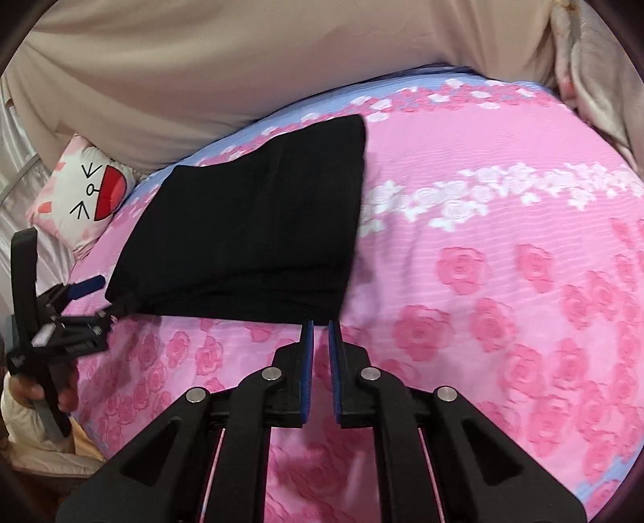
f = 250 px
(1) How far into the scene is pixel (223, 308), counting from the camera? A rough figure will do.
Solution: 173 mm
(2) What's the camera depth reading for pixel (503, 246)? A rough figure will do.
Solution: 134 mm
(3) In this picture, how far from the camera is pixel (383, 274)? A rough figure will do.
Solution: 157 mm
(4) which is nearer, pixel (139, 361) or pixel (415, 270)
Solution: pixel (415, 270)
(5) I want to know how far pixel (152, 340) is from the camera. A rough figure will do.
Solution: 191 mm
